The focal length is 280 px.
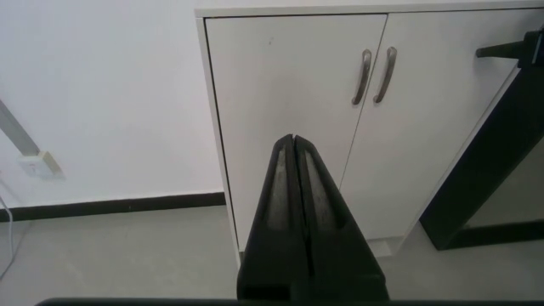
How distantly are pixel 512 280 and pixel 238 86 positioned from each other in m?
1.227

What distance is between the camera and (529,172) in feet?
2.557

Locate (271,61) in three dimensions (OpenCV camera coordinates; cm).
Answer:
(0.5, -14.9, 44.2)

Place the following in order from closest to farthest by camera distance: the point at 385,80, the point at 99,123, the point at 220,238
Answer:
1. the point at 385,80
2. the point at 99,123
3. the point at 220,238

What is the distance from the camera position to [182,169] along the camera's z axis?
1.025 meters

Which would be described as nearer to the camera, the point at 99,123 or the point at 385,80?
the point at 385,80

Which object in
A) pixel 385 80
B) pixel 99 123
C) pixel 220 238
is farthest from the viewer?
pixel 220 238

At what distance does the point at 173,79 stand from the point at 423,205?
2.656 ft

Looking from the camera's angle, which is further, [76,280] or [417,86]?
[76,280]

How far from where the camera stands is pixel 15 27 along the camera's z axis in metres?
0.670

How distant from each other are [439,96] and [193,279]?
0.929 metres

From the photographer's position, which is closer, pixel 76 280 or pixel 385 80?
pixel 385 80

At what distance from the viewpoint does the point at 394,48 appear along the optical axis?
457 mm

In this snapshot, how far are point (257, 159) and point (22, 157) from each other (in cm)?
82.1

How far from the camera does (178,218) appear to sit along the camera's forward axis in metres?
1.128

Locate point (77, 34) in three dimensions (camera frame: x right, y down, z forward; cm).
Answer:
(-47.4, -30.1, 69.0)

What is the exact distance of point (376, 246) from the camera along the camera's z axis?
1005mm

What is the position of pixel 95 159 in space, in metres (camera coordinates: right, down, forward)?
(-0.594, 0.014, 0.953)

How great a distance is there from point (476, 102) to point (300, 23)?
1.386 ft

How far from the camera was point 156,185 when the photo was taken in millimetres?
1067

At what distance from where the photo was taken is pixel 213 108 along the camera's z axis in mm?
478

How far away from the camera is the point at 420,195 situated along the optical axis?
0.777 meters

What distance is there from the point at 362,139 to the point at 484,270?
876 mm
